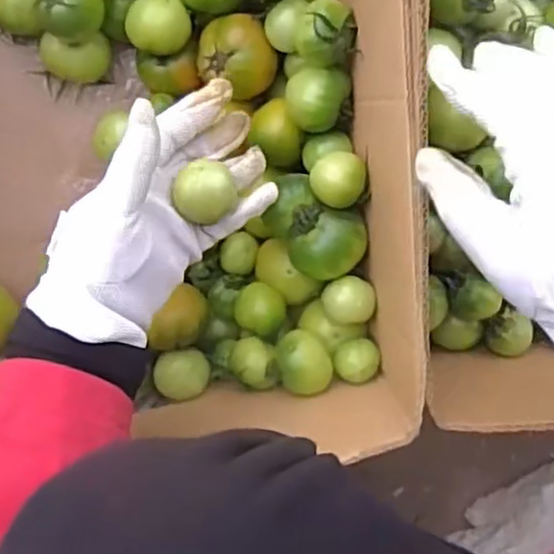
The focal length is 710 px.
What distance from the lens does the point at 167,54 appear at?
49.4cm

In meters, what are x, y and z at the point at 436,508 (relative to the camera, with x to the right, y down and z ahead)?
(0.141, 0.204, 0.632)

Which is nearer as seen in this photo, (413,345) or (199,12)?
(413,345)

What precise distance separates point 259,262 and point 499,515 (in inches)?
12.25

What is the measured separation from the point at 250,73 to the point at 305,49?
58 mm

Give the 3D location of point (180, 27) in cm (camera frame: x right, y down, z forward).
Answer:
(-6.6, -17.1, 48.5)

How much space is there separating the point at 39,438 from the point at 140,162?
0.146 metres

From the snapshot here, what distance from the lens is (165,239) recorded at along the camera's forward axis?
41.1cm

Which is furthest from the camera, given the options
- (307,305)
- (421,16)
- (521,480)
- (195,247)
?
(521,480)

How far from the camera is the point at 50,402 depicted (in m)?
0.362

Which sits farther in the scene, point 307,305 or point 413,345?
point 307,305

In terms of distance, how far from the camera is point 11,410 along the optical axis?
0.362m

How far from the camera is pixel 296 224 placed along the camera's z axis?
48.7 cm

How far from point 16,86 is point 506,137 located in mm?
394

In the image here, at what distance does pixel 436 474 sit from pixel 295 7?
408 mm

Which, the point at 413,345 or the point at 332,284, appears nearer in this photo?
the point at 413,345

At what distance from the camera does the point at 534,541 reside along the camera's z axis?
0.575m

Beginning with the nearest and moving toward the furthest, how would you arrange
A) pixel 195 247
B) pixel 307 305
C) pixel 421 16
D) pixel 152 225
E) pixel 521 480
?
pixel 421 16 → pixel 152 225 → pixel 195 247 → pixel 307 305 → pixel 521 480

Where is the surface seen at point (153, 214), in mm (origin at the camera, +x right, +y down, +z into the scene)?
(-69, -35, 394)

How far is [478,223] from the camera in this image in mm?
338

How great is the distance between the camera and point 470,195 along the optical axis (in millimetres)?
337

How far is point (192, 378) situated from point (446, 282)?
197mm

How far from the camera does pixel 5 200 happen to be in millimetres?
576
